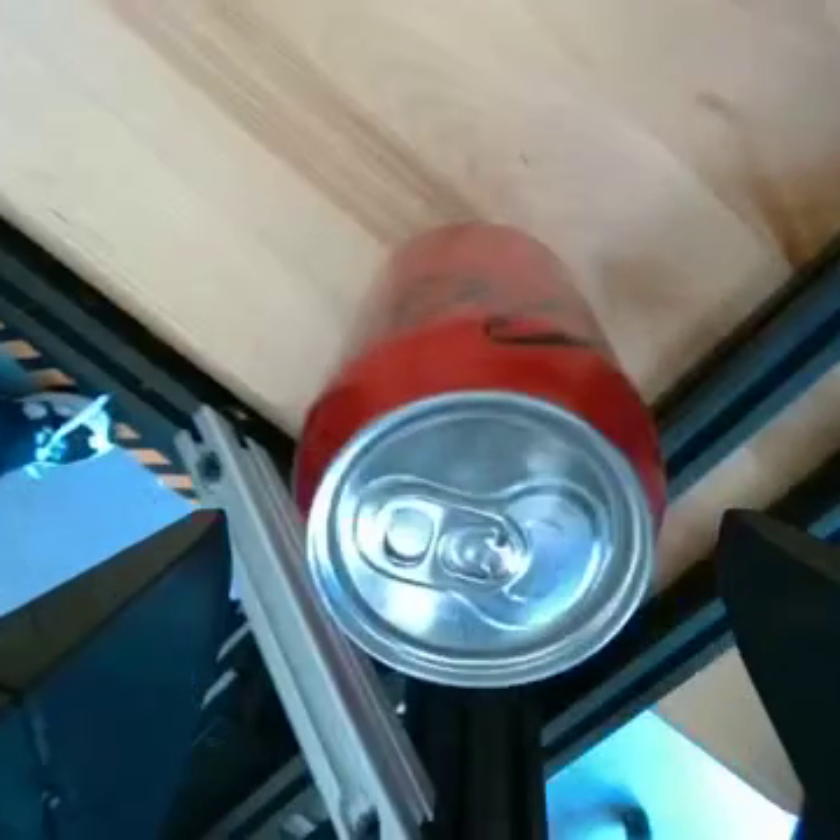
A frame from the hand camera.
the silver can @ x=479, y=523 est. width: 55 millimetres
